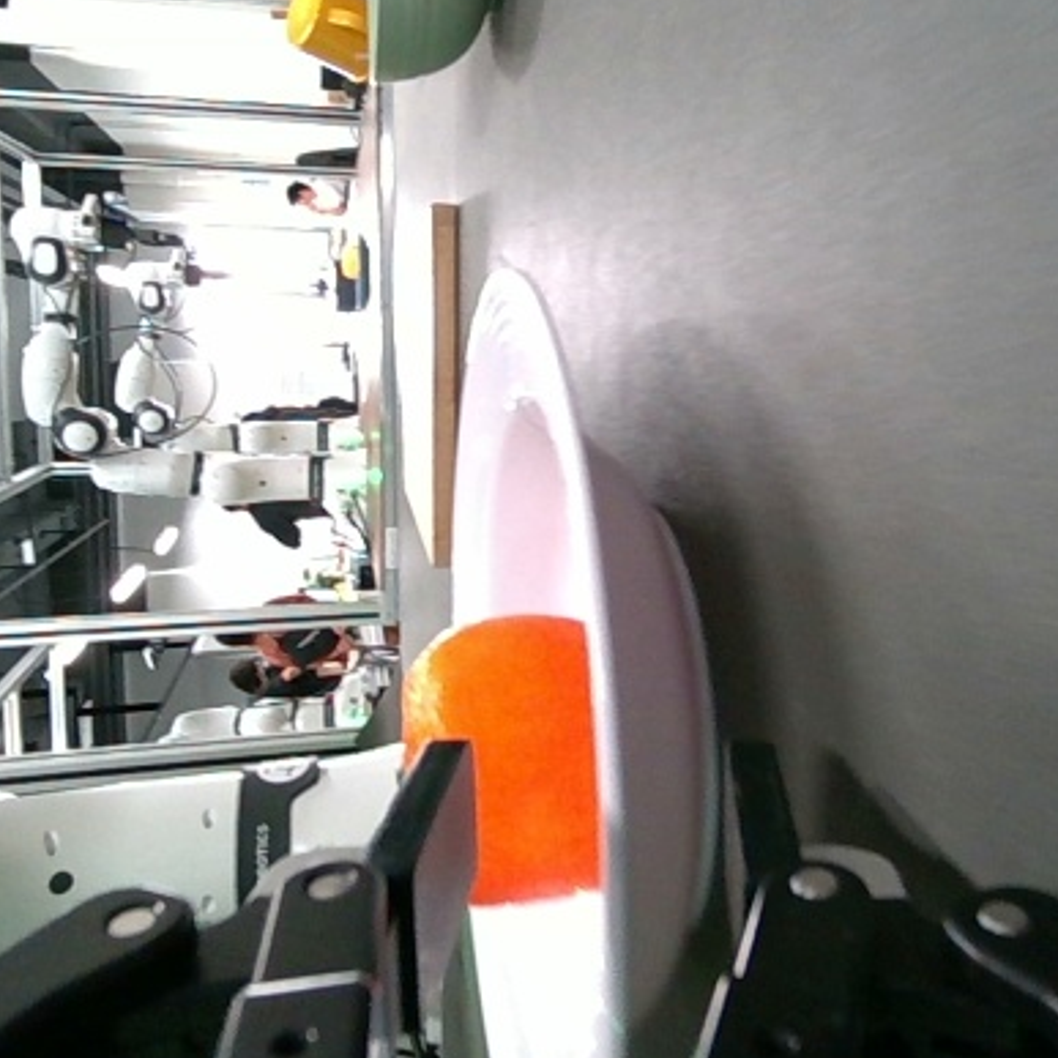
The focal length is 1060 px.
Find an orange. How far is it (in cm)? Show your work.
Pixel: (512, 750)
Endpoints: (491, 620), (511, 903)
Size in pixels = sqrt((511 - 491)**2 + (903 - 620)**2) = 284 px
Real size ~ 5.5 cm
Depth = focal length * real size / size in pixels = 1060 * 5.5 / 284 = 20.5 cm
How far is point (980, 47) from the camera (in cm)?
12.5
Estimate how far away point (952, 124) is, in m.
0.130
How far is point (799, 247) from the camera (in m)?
0.173
